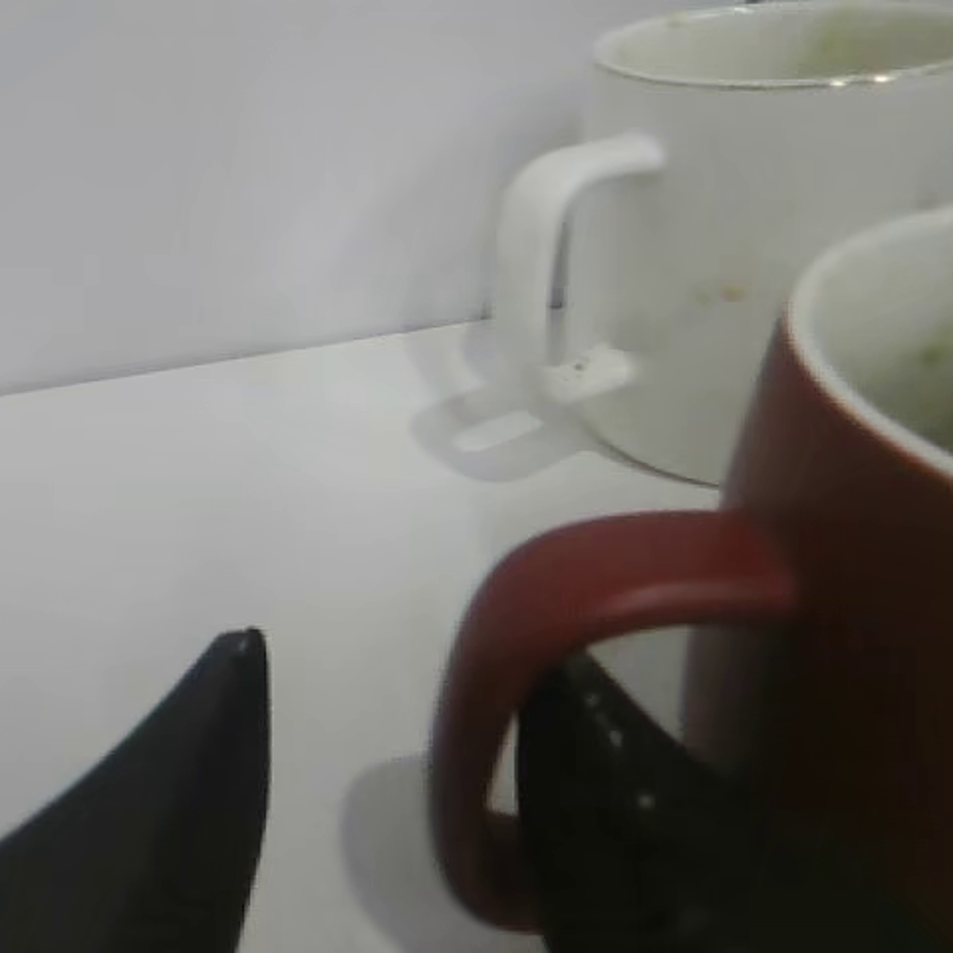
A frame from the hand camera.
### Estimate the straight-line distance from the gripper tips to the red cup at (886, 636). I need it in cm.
Approximately 5.7 cm

